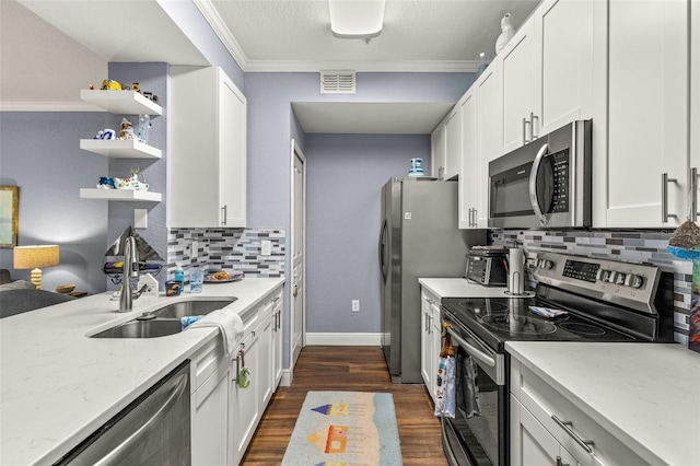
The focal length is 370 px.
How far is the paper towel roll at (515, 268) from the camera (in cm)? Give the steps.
Endpoints: (516, 247), (515, 295)
Actual span ≈ 28.6 cm
Apparent span = √((516 - 515)² + (295 - 247)²) = 48 px
Distance = focal length × actual span / apparent span = 370 × 28.6 / 48 = 220.5 cm
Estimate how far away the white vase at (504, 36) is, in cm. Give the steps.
Endpoints: (508, 12), (498, 54)
Actual span ≈ 25.7 cm
Apparent span = √((508 - 498)² + (54 - 12)²) = 43 px
Distance = focal length × actual span / apparent span = 370 × 25.7 / 43 = 221.1 cm
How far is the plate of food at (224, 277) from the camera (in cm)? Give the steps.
Endpoints: (205, 276), (244, 276)
Actual span ≈ 28.3 cm
Apparent span = 244 - 205 = 39 px
Distance = focal length × actual span / apparent span = 370 × 28.3 / 39 = 268.5 cm
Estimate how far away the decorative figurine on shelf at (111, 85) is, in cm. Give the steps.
Endpoints: (100, 85), (122, 85)
Actual span ≈ 12.0 cm
Apparent span = 122 - 100 = 22 px
Distance = focal length × actual span / apparent span = 370 × 12.0 / 22 = 201.8 cm
